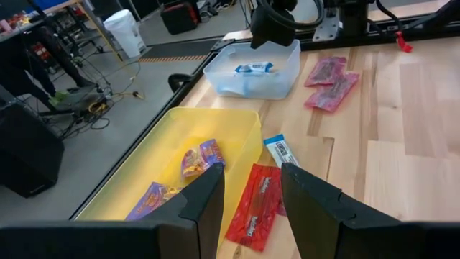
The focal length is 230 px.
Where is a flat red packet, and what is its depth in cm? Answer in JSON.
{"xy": [256, 206], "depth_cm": 29.8}
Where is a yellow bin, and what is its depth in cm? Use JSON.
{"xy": [237, 126], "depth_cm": 38.7}
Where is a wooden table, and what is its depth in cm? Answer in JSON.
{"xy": [410, 144], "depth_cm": 30.4}
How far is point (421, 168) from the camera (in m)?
0.277
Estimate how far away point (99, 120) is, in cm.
257.0
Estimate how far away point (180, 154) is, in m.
0.433
